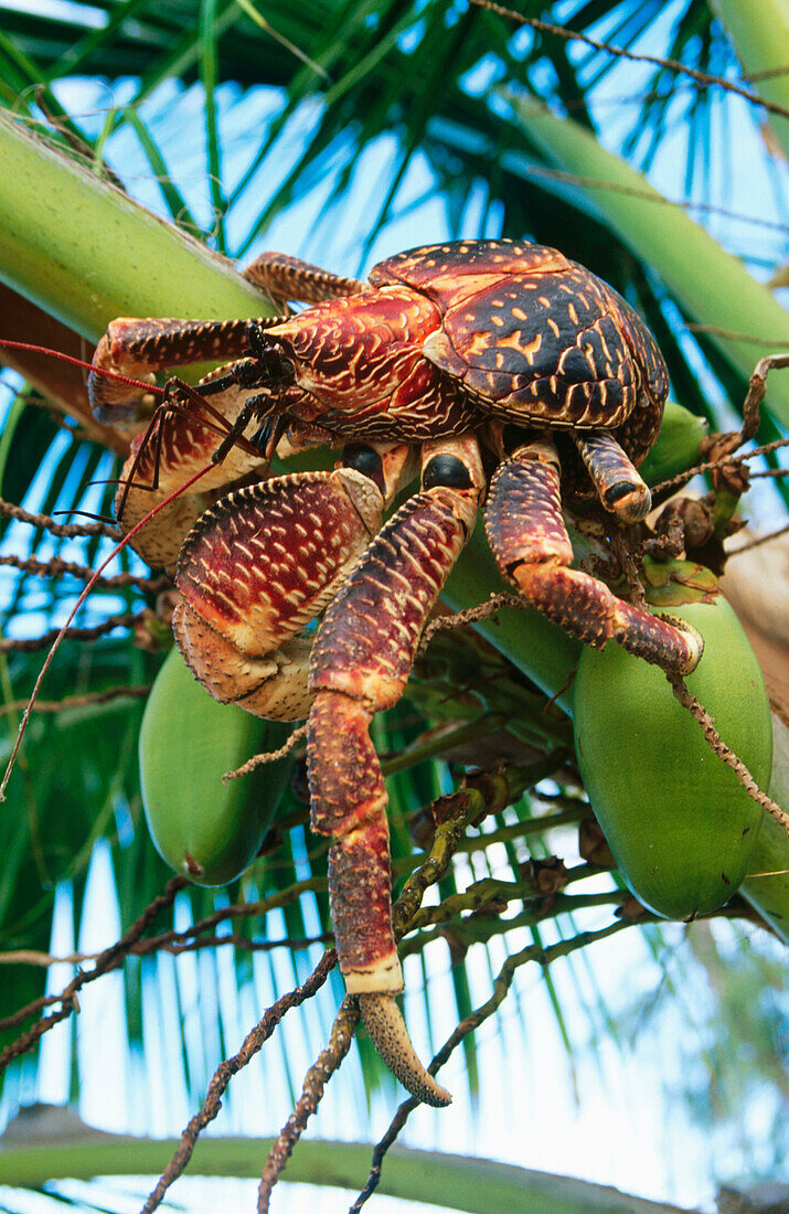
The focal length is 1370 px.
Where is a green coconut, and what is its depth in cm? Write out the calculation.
Pixel: (671, 753)
Opposite edges: (674, 561), (676, 918)
Apparent size = √((676 - 674)² + (918 - 561)²) = 357 px
True size ≈ 19.7 cm
Distance from the camera = focal length × true size / apparent size = 1370 × 19.7 / 357 = 75.6 cm
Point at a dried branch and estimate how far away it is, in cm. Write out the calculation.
Pixel: (470, 1029)
Opposite edges: (349, 1213), (620, 919)
Apparent size = √((620 - 349)² + (1213 - 919)²) = 400 px
True size ≈ 23.0 cm
Distance from the camera = focal length × true size / apparent size = 1370 × 23.0 / 400 = 78.8 cm
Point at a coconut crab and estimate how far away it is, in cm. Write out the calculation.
Pixel: (332, 538)
Opposite edges: (381, 1054), (454, 246)
Apparent size = √((454 - 381)² + (1054 - 246)²) = 811 px
True size ≈ 42.6 cm
Distance from the camera = focal length × true size / apparent size = 1370 × 42.6 / 811 = 72.0 cm
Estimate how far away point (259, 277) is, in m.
0.927
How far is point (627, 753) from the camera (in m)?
0.755
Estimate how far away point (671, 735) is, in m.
0.747
